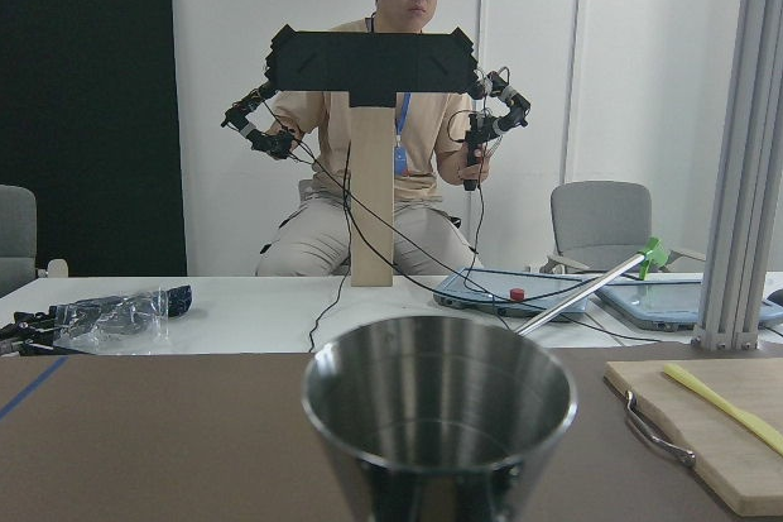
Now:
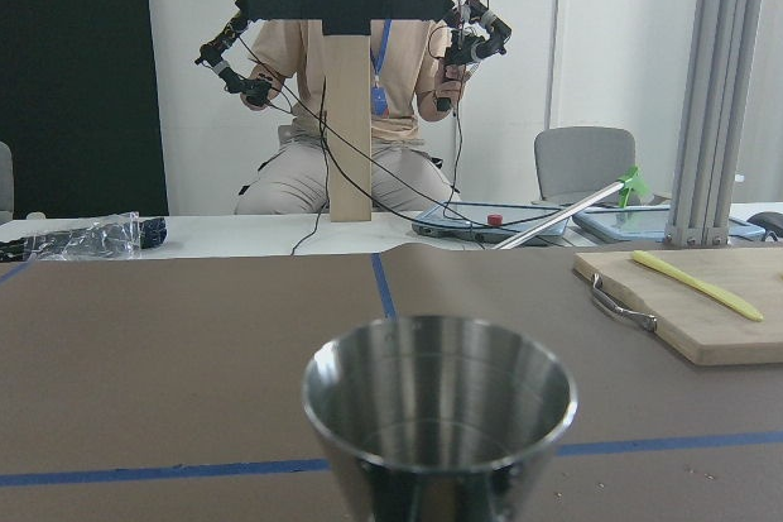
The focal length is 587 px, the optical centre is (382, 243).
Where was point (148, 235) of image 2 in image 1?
[174, 305]
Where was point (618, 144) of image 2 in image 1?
[634, 199]
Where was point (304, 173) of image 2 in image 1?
[326, 233]
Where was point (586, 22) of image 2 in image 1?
[602, 76]
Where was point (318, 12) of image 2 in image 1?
[345, 84]
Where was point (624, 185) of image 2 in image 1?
[645, 257]
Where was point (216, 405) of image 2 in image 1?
out of view
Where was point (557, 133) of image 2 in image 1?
[573, 187]
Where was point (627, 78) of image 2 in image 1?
[642, 131]
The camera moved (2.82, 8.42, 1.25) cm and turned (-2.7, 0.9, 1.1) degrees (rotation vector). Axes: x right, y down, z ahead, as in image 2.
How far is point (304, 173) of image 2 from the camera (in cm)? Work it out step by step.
In image 1: (326, 233)
Lens distortion: small
Without the rotation = (326, 233) rotated by (2.7, -0.9, -1.1) degrees = (316, 206)
Disparity in y = 206 - 173 = 33 px
Pixels from centre = 206 - 243 = -37 px
Depth = (focal length * move down - pixels from centre * move ahead) / disparity = (587 * 8.42 - (-37) * 1.25) / 33 = (4942.54 - (-46.25)) / 33 = 4988.79 / 33 = 151.2 cm
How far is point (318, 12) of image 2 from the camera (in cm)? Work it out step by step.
In image 1: (345, 84)
Lens distortion: small
Without the rotation = (345, 84) rotated by (2.7, -0.9, -1.1) degrees = (332, 55)
Disparity in y = 55 - 12 = 43 px
Pixels from centre = 55 - 243 = -188 px
Depth = (focal length * move down - pixels from centre * move ahead) / disparity = (587 * 8.42 - (-188) * 1.25) / 43 = (4942.54 - (-235)) / 43 = 5177.54 / 43 = 120.4 cm
